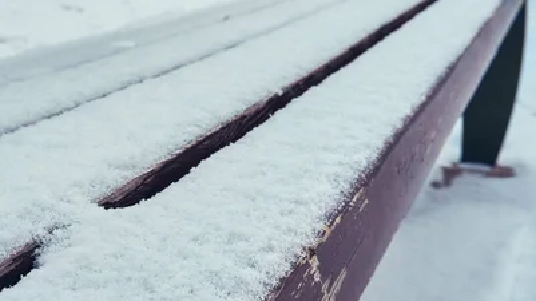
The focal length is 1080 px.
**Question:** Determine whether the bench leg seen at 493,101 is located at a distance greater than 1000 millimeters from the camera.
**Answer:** Yep

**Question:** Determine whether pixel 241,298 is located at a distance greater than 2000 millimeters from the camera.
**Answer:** Nope

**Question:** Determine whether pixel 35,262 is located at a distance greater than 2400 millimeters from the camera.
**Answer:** Nope

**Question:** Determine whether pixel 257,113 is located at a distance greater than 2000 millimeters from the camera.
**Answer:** Nope

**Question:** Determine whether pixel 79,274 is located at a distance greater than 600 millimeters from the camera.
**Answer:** Yep

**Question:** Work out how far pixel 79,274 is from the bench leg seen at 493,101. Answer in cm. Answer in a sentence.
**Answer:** The estimated distance from the bench leg seen at 493,101 to pixel 79,274 is 164 centimeters.

